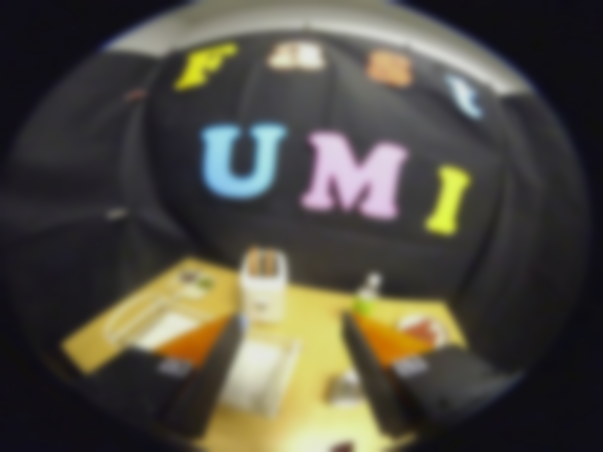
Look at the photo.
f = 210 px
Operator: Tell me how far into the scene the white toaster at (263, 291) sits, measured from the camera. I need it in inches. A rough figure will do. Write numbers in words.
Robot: Eighteen inches.
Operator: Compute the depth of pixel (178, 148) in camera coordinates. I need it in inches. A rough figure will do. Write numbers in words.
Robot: Twenty-six inches.
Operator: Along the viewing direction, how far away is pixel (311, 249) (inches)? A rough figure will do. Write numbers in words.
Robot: Twenty-nine inches.
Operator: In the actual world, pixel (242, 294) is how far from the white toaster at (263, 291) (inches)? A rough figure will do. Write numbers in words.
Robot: Two inches.
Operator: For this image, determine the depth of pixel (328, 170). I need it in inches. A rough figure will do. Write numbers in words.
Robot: Twenty-six inches.
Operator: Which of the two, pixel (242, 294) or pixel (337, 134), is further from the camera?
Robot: Pixel (337, 134).
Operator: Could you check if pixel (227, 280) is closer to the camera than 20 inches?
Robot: No.
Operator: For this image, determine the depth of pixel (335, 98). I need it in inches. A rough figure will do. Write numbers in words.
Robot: Twenty-three inches.
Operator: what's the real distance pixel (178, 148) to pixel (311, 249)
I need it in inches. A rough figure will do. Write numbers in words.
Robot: Twenty-eight inches.
